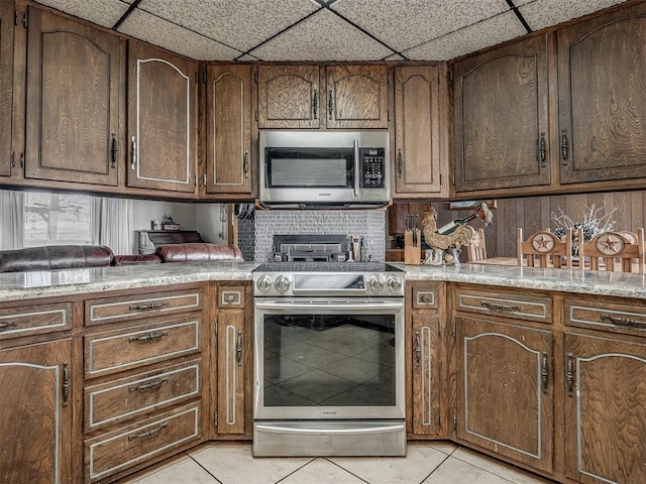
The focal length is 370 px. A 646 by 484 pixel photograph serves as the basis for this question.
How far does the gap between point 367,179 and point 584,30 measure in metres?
1.30

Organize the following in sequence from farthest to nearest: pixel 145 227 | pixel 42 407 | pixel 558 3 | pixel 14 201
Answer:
1. pixel 145 227
2. pixel 14 201
3. pixel 558 3
4. pixel 42 407

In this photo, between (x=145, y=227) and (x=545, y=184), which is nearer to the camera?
(x=545, y=184)

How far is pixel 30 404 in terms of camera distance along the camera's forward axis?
1.34 metres

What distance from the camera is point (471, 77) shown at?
7.27 feet

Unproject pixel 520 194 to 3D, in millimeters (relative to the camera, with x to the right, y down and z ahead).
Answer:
(1114, -271, 2078)

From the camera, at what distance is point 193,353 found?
5.96 ft

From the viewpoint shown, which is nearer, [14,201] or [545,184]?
[545,184]

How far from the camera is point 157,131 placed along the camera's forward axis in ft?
7.11

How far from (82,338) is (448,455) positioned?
5.69 feet

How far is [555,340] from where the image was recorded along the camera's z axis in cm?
152

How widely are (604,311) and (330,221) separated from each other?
5.68 feet

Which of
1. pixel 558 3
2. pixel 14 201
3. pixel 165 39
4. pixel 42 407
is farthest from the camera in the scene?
pixel 14 201

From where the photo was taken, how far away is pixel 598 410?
1.42 metres

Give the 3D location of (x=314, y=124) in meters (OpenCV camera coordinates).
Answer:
(-0.05, -0.74, 2.30)

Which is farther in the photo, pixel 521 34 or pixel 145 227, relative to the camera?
pixel 145 227

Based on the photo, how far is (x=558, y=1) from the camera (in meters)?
1.72

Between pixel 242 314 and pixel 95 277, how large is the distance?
679 millimetres

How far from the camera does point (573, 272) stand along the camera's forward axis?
187cm

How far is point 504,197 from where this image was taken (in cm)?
215

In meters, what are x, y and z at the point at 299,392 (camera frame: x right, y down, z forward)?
(-0.12, 0.74, 1.81)

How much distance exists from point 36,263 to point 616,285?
10.2ft

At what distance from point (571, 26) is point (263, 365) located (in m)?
2.32
